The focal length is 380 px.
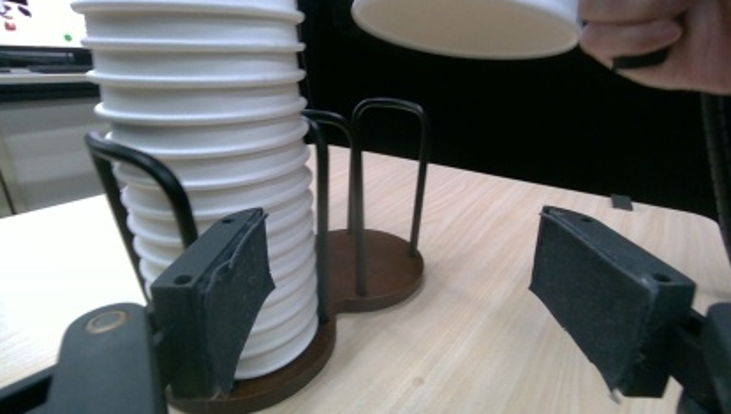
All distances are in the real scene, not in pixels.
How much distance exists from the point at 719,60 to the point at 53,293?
42.1 centimetres

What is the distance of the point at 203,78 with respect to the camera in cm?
13.0

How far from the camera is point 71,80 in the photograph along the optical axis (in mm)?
1077

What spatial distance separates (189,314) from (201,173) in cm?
9.0

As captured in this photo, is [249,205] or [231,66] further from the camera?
[249,205]

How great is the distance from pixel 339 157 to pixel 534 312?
41.0cm

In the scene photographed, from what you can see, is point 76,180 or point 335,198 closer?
point 335,198

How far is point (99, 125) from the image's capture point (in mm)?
1262

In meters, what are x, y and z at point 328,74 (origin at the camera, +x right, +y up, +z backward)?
(-0.112, 0.397, -1.142)

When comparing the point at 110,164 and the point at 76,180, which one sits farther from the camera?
the point at 76,180

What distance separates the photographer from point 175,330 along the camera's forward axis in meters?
0.067

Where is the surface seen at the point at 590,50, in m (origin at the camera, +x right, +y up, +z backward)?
(0.117, 0.082, -0.197)

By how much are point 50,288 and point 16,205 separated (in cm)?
120.2

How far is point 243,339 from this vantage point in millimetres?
84

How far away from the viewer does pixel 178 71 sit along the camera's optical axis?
129mm

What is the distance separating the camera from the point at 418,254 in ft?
1.007

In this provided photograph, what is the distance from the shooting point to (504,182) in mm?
520
